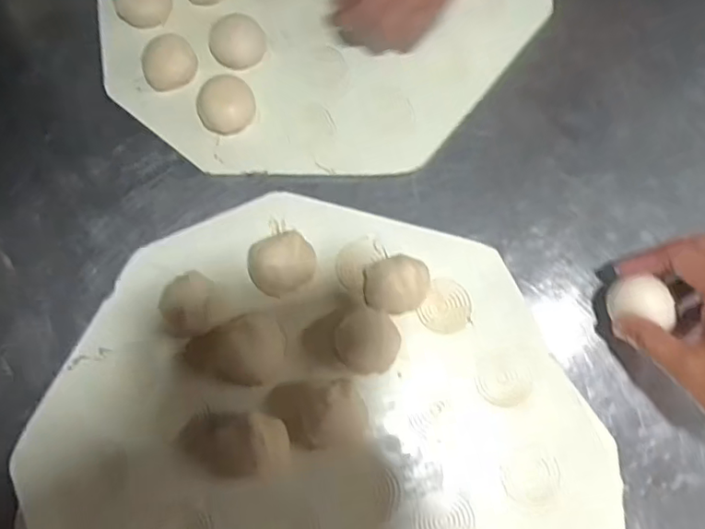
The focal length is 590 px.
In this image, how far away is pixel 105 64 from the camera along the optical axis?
0.542 meters

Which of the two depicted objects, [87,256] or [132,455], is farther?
[87,256]

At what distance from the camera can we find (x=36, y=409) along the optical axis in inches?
17.65

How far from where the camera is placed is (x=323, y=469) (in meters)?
0.426

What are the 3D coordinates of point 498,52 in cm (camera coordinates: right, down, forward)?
(13.0, -19.0, 52.8)

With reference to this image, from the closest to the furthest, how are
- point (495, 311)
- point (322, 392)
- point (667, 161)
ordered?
point (322, 392) < point (495, 311) < point (667, 161)

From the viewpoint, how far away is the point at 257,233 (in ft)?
1.576

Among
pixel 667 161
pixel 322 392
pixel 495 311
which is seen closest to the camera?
pixel 322 392

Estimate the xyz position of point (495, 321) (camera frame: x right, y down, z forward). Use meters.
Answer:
(0.112, 0.044, 0.463)

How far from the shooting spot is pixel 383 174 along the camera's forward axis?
0.511 m

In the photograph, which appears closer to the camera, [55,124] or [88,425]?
[88,425]

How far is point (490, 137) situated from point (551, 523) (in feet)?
1.022

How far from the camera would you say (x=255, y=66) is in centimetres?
52.7

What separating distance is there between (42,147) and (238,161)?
17.5 centimetres

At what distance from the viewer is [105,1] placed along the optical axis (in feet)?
1.828

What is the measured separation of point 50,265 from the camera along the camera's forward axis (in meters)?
0.490

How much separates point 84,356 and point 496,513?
332 mm

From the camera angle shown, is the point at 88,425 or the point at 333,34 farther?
the point at 333,34

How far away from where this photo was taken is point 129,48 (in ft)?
1.788

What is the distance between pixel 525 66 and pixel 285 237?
267 millimetres

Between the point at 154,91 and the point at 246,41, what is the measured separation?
9.5 cm

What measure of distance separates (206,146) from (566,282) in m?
0.327

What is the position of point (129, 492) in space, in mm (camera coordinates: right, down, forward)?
(-162, 166, 426)
